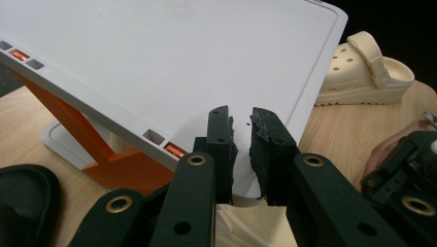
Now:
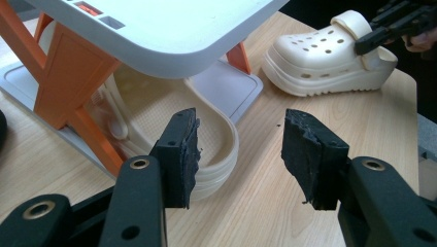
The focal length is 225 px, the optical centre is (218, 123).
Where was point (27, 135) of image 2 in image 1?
[77, 193]
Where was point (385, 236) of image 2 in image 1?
on the gripper
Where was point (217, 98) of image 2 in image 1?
hidden
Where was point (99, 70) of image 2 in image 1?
hidden
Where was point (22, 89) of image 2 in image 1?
[66, 146]
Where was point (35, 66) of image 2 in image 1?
[99, 156]
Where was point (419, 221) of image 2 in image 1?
on the gripper
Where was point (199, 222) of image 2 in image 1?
out of view
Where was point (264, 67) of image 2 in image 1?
hidden
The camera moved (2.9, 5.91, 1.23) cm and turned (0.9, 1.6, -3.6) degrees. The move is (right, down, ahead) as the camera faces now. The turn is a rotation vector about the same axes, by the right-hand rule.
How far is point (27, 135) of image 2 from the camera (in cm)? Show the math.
In image 1: (77, 193)
Lens distortion: small
With the camera's turn undone = (77, 193) rotated by (-0.9, -1.6, 3.6) degrees = (63, 189)
Disparity in y = 189 - 135 = 54 px
Pixels from centre = 189 - 123 = 66 px
Depth = (focal length × move down - pixels from centre × move ahead) / disparity = (225 × 5.91 - 66 × 1.23) / 54 = (1329.75 - 81.18) / 54 = 1248.57 / 54 = 23.1 cm
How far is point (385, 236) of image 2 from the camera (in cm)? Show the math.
In image 1: it moves with the camera, so can't triangulate
Depth ≈ 4.8 cm
